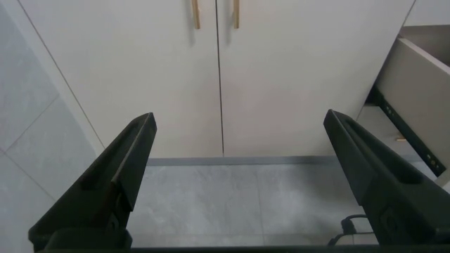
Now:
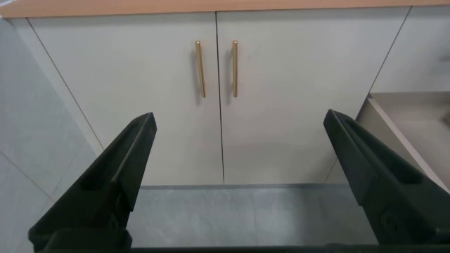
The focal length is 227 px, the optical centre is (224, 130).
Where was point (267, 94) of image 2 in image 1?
[275, 29]
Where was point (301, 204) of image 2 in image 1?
[311, 181]
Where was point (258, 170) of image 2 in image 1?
[263, 138]
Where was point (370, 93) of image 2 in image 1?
[401, 32]
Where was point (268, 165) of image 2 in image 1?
[274, 131]
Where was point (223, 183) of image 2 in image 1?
[222, 155]
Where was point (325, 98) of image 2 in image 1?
[346, 35]
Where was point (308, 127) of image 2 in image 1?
[323, 78]
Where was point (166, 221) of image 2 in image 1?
[157, 199]
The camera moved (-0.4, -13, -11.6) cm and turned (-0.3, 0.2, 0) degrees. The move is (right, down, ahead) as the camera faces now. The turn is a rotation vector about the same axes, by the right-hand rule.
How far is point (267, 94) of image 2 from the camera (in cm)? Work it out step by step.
Match in image 1: (275, 29)
Lens distortion: small
Corrected for the turn = (275, 29) rotated by (0.3, -0.2, 0) degrees = (274, 28)
Shift in y = 28 - 94 = -66 px
Pixels from centre = 28 - 130 = -102 px
Depth = (focal length * move down - pixels from centre * move ahead) / shift = (227 * (-13) - (-102) * (-11.6)) / (-66) = (-2951 - 1183.2) / (-66) = -4134.2 / (-66) = 62.6 cm
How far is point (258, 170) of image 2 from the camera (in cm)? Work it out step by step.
Match in image 1: (263, 138)
Lens distortion: small
Corrected for the turn = (263, 138) rotated by (0.3, -0.2, 0) degrees = (262, 137)
Shift in y = 137 - 170 = -33 px
Pixels from centre = 137 - 130 = 7 px
Depth = (focal length * move down - pixels from centre * move ahead) / shift = (227 * (-13) - 7 * (-11.6)) / (-33) = (-2951 - (-81.2)) / (-33) = -2869.8 / (-33) = 87.0 cm
